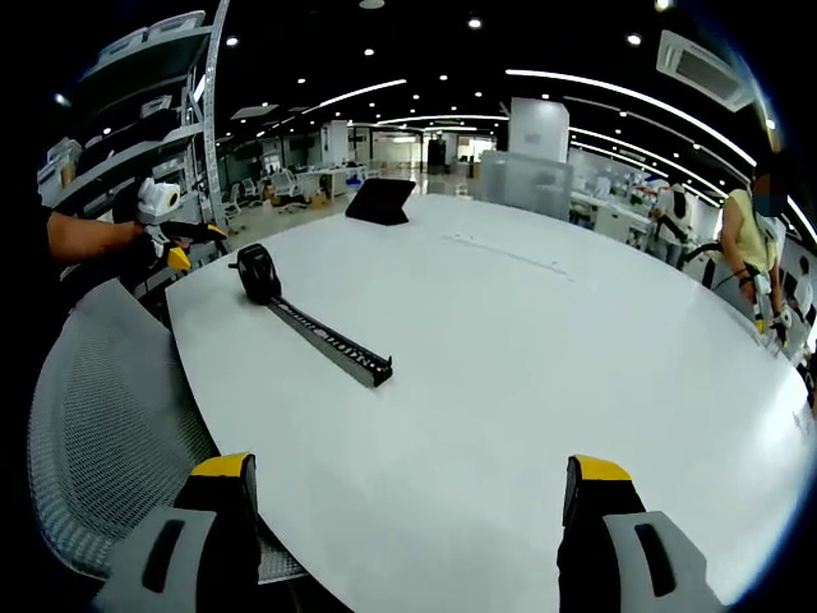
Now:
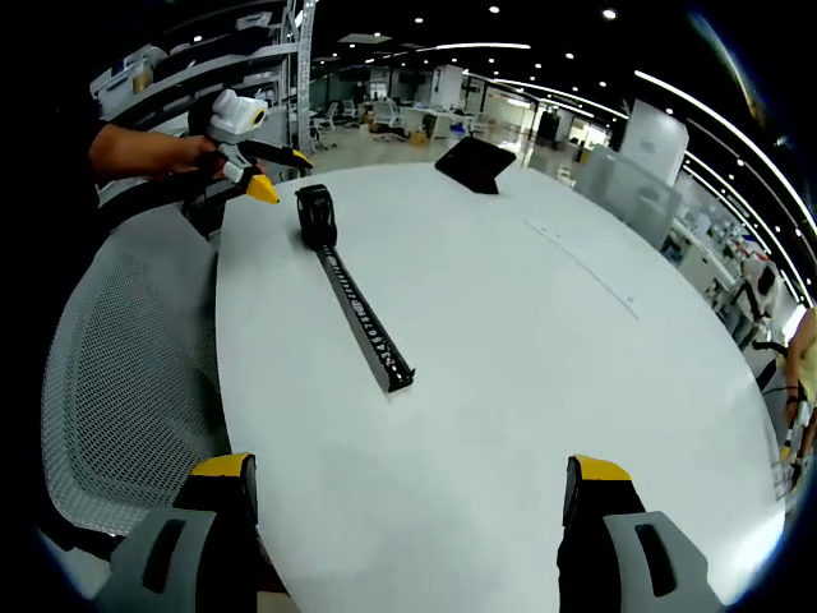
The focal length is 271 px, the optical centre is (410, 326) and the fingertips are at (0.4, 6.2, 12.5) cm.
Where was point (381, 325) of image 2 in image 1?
[347, 339]
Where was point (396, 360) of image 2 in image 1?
[371, 359]
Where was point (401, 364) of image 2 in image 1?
[377, 360]
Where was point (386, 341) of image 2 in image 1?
[356, 349]
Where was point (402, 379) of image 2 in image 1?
[383, 371]
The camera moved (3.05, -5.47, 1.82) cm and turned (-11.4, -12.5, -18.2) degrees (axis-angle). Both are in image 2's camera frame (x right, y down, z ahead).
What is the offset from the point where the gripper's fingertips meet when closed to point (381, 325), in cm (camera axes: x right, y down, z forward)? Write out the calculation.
Same point in image 1: (347, 339)
Lens distortion: small
With the camera's turn undone = (347, 339) rotated by (11.4, 12.5, 18.2) degrees = (414, 275)
Parallax in y = 275 - 325 = -50 px
Pixels from centre = 275 - 326 = -51 px
Depth = (focal length × move down - pixels from centre × move ahead) / parallax = (271 × (-5.47) - (-51) × 1.82) / (-50) = (-1482.37 - (-92.82)) / (-50) = -1389.55 / (-50) = 27.8 cm
Right of the camera = (x - centre x) × depth / focal length = (381 - 410) × 27.8 / 271 = -3.0 cm
Down from the camera = (y - centre y) × depth / focal length = (325 - 326) × 27.8 / 271 = -0.1 cm
From the fingertips = (right, down, depth) - fingertips = (-3.0, -0.1, 27.8) - (0.4, 6.2, 12.5) = (-3.4, -6.3, 15.3) cm
Between the fingers? no
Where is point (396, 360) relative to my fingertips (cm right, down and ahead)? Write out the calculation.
Same point in image 1: (371, 359)
Lens distortion: small
With the camera's turn undone = (371, 359) rotated by (11.4, 12.5, 18.2) degrees = (430, 301)
Parallax in y = 301 - 360 = -59 px
Pixels from centre = 301 - 326 = -25 px
Depth = (focal length × move down - pixels from centre × move ahead) / parallax = (271 × (-5.47) - (-25) × 1.82) / (-59) = (-1482.37 - (-45.5)) / (-59) = -1436.87 / (-59) = 24.4 cm
Right of the camera = (x - centre x) × depth / focal length = (396 - 410) × 24.4 / 271 = -1.3 cm
Down from the camera = (y - centre y) × depth / focal length = (360 - 326) × 24.4 / 271 = 3.1 cm
From the fingertips = (right, down, depth) - fingertips = (-1.3, 3.1, 24.4) - (0.4, 6.2, 12.5) = (-1.7, -3.1, 11.9) cm
Between the fingers? no
